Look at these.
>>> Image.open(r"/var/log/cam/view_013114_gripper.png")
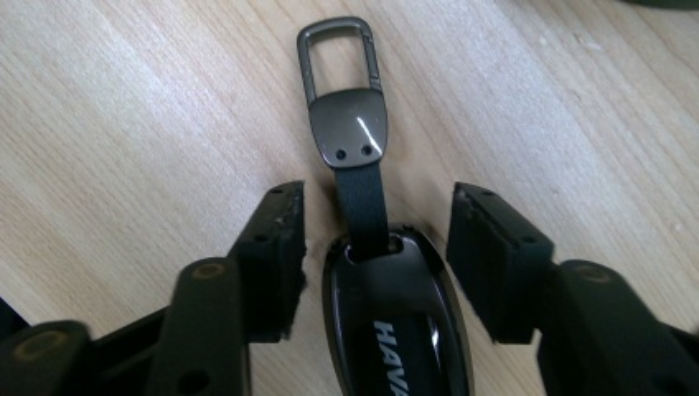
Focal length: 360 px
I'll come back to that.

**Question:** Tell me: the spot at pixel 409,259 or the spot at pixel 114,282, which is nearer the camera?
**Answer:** The spot at pixel 409,259 is nearer the lens.

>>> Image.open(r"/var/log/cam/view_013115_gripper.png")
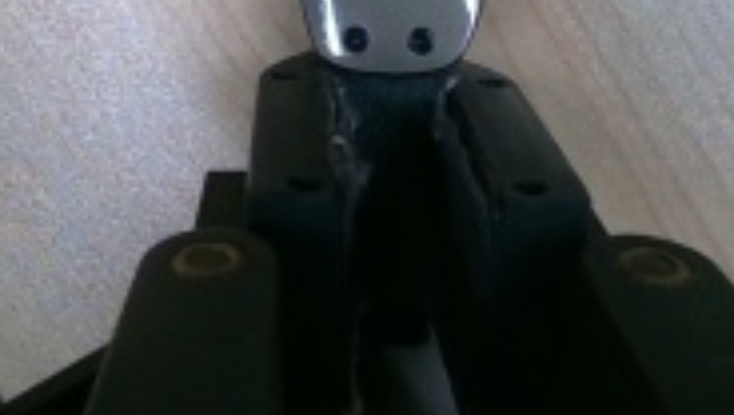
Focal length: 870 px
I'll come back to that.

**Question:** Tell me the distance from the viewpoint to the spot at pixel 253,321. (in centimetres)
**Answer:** I'd estimate 6.4 cm.

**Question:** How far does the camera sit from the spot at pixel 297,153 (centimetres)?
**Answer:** It's about 7.6 cm away.

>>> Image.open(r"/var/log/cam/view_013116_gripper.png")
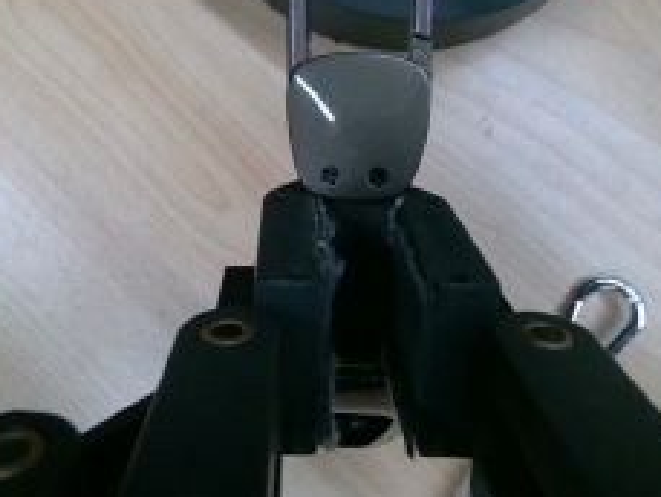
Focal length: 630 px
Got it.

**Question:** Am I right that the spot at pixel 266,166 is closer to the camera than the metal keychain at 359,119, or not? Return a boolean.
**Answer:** False

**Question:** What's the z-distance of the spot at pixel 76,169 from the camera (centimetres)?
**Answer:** 20.6 cm, roughly.

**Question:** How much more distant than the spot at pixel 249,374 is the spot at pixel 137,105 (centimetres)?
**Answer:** Estimated 14.3 cm.

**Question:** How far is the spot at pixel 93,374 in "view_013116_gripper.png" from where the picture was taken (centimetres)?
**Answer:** Maybe 20.6 cm.

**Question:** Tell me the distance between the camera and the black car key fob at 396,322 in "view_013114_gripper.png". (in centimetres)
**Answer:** Roughly 10.0 cm.

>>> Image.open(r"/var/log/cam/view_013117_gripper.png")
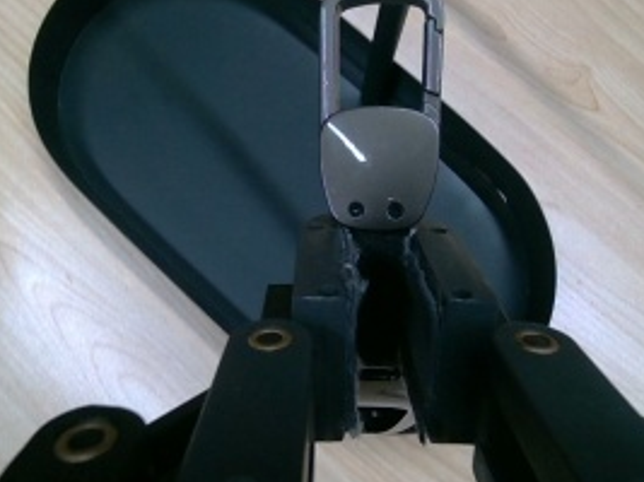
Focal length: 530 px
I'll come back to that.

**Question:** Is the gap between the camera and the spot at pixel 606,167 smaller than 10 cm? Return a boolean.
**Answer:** False

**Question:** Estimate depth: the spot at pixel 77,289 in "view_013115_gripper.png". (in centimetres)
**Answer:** The camera is 11.4 cm from the spot at pixel 77,289 in "view_013115_gripper.png".

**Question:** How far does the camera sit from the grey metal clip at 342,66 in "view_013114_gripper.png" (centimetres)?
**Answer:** Maybe 10.6 cm.

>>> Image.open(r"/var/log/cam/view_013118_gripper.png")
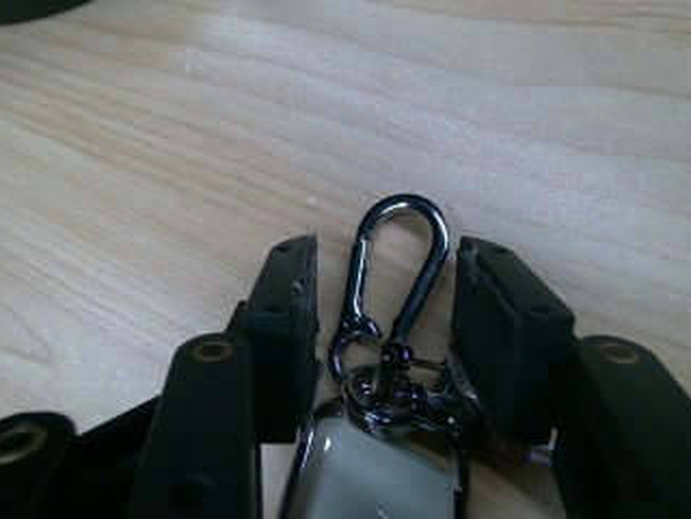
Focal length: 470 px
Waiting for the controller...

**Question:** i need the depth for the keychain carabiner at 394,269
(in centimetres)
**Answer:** 11.2 cm or so.

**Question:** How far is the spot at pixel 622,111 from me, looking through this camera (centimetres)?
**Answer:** It's 11.2 cm away.

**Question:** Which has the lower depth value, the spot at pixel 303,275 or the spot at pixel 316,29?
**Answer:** Should be the spot at pixel 303,275.

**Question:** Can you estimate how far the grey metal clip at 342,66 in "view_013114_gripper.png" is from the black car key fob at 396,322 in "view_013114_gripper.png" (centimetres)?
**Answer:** It comes to 7.5 cm.

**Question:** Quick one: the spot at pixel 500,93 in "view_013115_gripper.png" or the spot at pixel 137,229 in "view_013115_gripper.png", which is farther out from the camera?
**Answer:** The spot at pixel 137,229 in "view_013115_gripper.png" is deeper.

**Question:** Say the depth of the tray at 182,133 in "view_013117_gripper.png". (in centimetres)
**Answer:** Maybe 28.6 cm.

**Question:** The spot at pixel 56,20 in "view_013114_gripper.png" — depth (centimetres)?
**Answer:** That's 10.4 cm.

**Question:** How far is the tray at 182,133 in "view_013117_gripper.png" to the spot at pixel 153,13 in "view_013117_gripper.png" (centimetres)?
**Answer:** I'd say 7.4 cm.

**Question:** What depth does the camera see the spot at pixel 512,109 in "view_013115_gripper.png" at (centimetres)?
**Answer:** Estimated at 8.2 cm.

